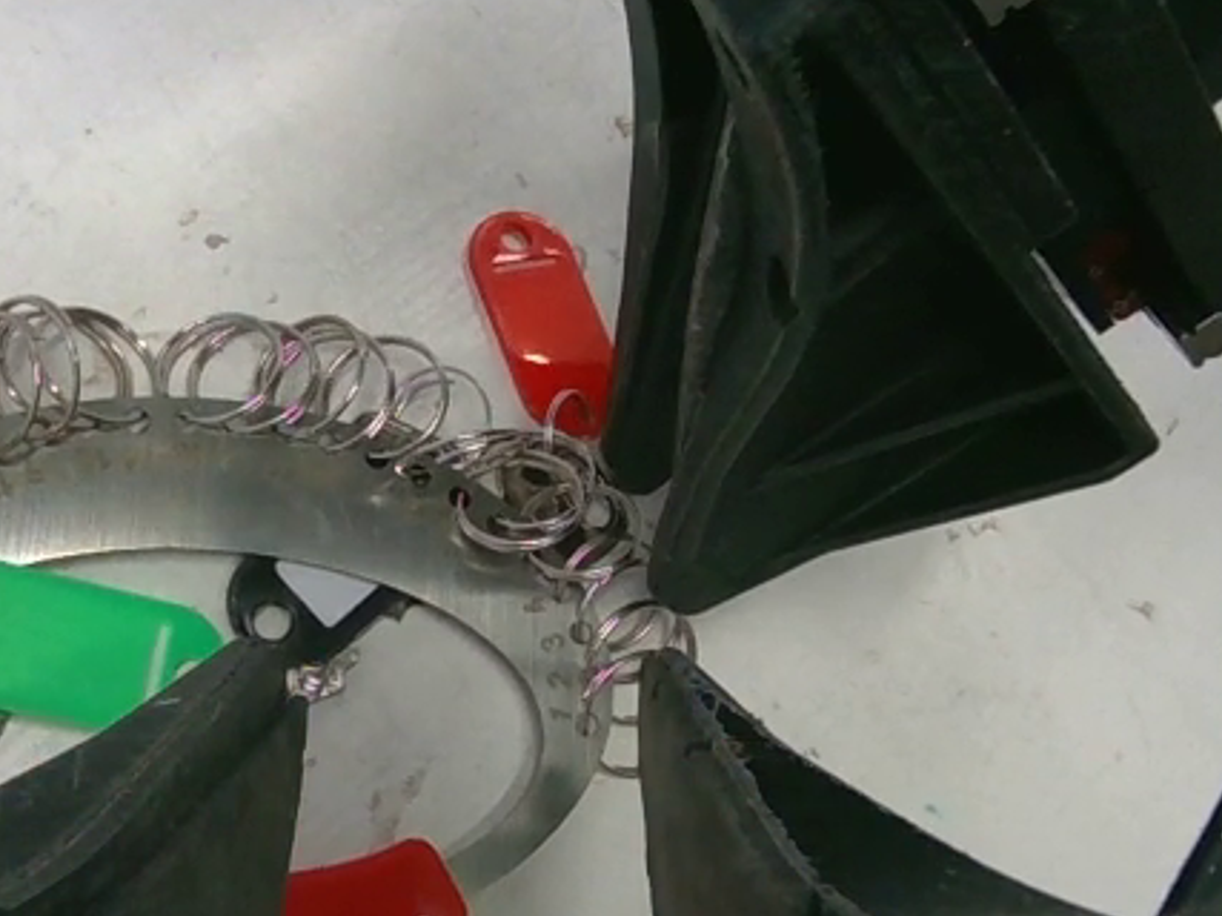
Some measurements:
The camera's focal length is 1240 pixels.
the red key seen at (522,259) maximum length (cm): 4.9
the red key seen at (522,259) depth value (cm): 24.3
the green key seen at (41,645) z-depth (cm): 18.6
